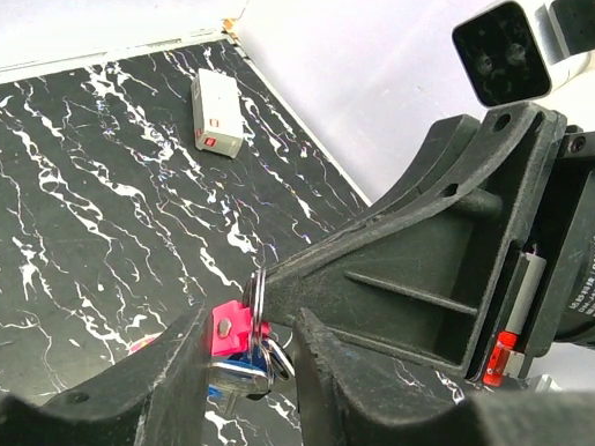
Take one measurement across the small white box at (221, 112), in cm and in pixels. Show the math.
Physical size: about 6.2 cm
Opposite edges: (193, 114), (240, 111)
Size in the image = sqrt((240 - 193)^2 + (114 - 111)^2) = 47 px
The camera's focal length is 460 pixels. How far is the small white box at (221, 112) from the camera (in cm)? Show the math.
Distance from the camera = focal length * physical size / size in the image = 460 * 6.2 / 47 = 60.7 cm
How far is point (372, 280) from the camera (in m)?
0.162
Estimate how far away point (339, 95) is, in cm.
69.9
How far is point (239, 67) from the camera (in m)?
0.702
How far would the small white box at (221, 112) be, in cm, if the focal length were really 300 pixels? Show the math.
Distance from the camera = focal length * physical size / size in the image = 300 * 6.2 / 47 = 39.6 cm
